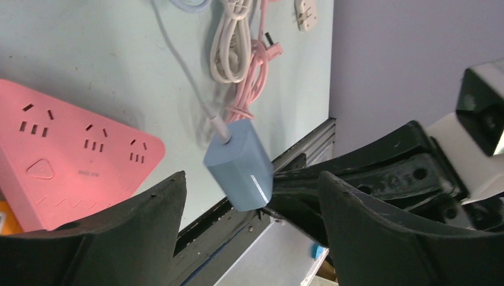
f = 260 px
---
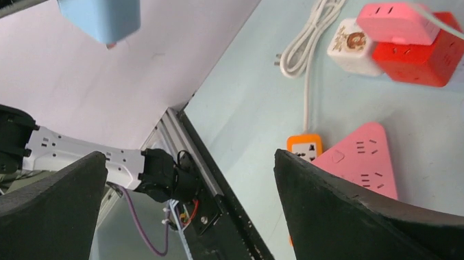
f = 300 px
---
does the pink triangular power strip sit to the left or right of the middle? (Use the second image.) right
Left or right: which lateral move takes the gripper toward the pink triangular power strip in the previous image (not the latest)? left
